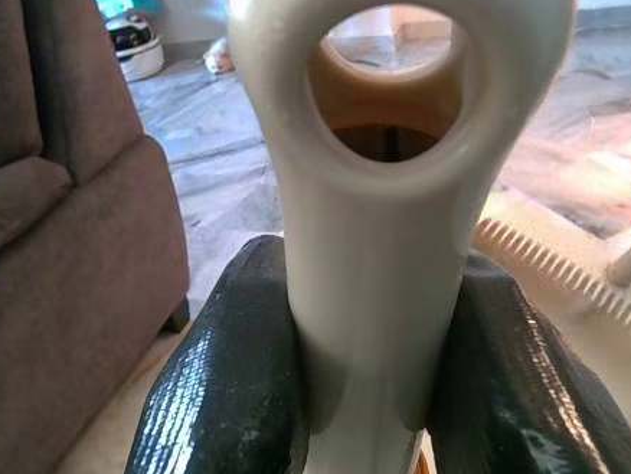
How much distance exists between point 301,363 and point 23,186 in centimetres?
87.6

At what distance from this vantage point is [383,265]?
2.48 inches

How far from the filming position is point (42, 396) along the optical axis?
2.866ft

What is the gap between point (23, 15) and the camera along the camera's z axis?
86.0 centimetres

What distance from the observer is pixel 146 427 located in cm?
6.5

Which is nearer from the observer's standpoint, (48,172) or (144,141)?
(48,172)

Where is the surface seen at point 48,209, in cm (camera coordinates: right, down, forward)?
(-39.9, -4.2, 86.8)

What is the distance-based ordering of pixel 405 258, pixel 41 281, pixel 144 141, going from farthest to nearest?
pixel 144 141
pixel 41 281
pixel 405 258

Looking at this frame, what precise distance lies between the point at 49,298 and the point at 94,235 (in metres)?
0.12

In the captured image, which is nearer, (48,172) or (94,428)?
(48,172)

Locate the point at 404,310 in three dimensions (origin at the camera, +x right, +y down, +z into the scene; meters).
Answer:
(0.010, 0.008, 0.067)

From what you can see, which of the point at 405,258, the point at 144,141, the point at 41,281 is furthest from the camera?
the point at 144,141

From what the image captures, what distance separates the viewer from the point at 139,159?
1.03 m

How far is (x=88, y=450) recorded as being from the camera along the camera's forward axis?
1077mm

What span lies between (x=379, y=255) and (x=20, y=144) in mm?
925

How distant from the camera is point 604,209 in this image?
1.35 m

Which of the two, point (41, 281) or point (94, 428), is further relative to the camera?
point (94, 428)

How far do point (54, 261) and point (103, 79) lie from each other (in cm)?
31.1

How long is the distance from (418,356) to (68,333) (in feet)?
3.05

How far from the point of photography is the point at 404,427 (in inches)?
3.32

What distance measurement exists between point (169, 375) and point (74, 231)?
35.52 inches

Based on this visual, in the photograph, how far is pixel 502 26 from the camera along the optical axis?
0.08 m

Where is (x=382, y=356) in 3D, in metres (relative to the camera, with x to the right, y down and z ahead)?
(0.008, 0.014, 0.071)
